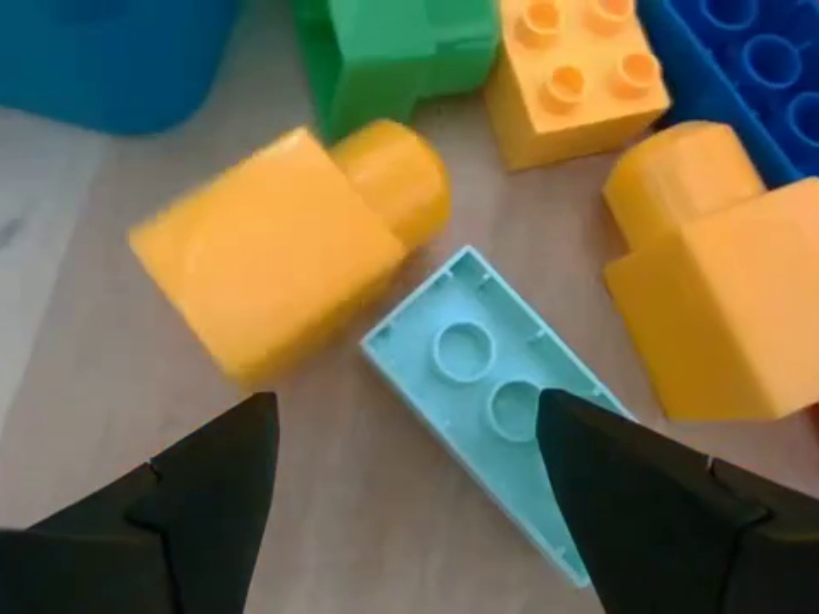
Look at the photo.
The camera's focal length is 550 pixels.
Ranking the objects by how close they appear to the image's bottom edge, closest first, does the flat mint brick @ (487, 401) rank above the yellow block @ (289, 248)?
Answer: Yes.
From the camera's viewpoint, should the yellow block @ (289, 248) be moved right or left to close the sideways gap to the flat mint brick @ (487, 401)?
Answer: Right.
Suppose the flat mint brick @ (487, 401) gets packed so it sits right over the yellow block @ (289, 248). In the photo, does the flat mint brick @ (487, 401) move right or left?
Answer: Left.
